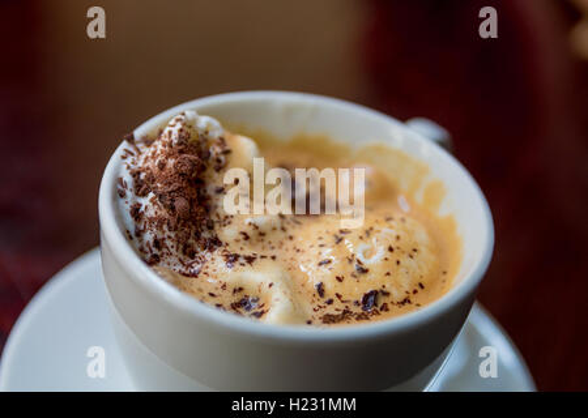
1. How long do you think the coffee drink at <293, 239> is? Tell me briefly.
0.084 m.
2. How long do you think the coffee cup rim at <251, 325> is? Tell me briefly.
0.080 m.
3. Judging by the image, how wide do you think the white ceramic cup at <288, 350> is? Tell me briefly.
I'd say 0.083 m.
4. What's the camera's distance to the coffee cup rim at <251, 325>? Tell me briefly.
About 0.193 m from the camera.
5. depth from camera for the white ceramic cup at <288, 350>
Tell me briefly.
Looks like 0.195 m.
